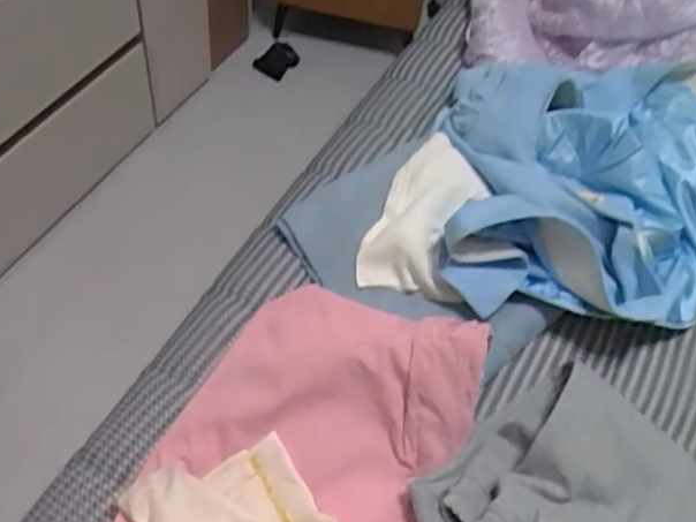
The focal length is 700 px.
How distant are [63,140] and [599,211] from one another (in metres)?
1.221

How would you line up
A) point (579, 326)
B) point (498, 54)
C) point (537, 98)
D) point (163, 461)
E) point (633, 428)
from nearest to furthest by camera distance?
point (163, 461) → point (633, 428) → point (579, 326) → point (537, 98) → point (498, 54)

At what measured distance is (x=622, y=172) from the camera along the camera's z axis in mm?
922

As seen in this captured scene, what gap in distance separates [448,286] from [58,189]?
1.242m

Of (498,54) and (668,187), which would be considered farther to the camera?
(498,54)

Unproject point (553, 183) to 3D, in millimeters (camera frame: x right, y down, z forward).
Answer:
(280, -106, 960)

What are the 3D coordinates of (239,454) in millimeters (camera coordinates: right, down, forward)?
(-109, 193, 701)

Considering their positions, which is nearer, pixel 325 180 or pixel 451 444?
pixel 451 444

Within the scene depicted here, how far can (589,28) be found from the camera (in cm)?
112.5

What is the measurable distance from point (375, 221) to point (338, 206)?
0.188ft

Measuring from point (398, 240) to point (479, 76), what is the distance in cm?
33.0

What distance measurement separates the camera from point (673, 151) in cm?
95.4

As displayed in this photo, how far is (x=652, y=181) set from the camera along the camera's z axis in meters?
0.929

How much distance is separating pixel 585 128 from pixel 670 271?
0.709ft

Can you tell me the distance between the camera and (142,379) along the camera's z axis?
2.604 feet

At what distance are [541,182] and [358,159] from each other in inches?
9.85

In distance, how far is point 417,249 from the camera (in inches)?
34.04

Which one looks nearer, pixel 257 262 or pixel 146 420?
pixel 146 420

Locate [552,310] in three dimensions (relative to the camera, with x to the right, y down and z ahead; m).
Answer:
(0.254, 0.061, 0.882)

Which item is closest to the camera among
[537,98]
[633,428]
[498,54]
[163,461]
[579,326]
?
[163,461]

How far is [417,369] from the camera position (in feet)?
2.307

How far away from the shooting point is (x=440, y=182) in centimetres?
94.3

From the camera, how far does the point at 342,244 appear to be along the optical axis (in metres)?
0.878
